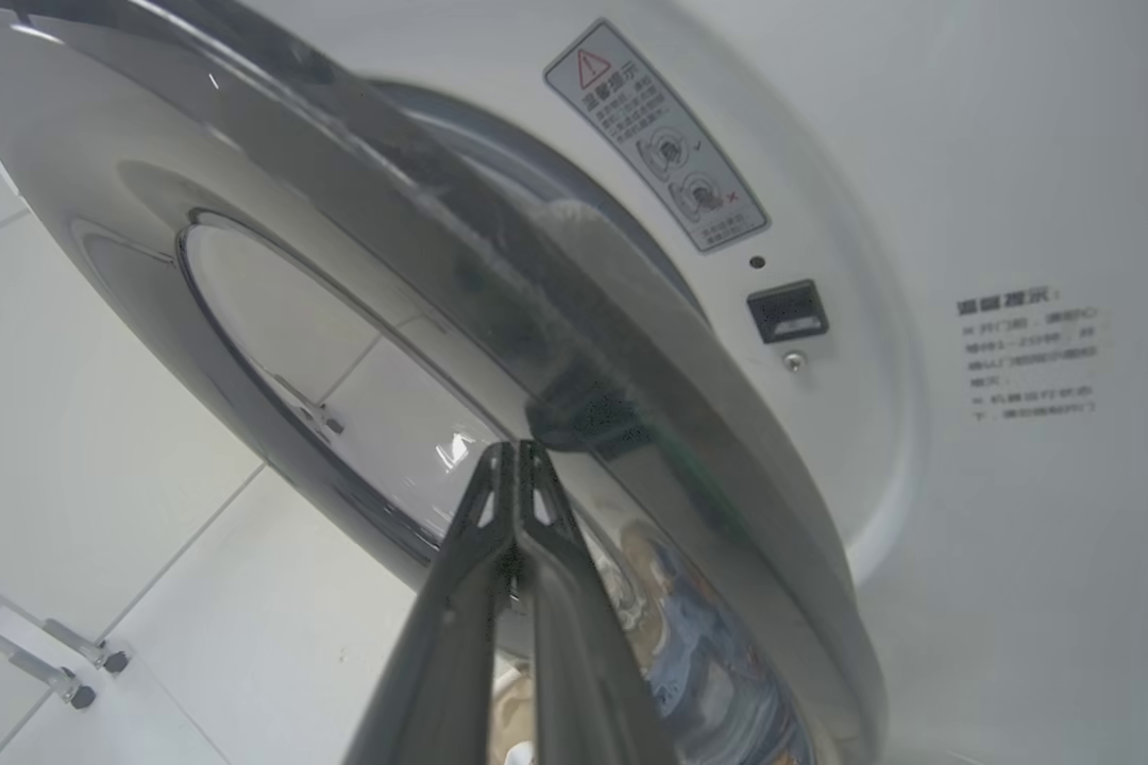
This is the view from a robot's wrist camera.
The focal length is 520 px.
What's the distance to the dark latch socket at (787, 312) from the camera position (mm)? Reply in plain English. About 175 millimeters from the camera.
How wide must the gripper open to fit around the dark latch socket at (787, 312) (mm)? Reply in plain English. I'd estimate 22 millimeters.
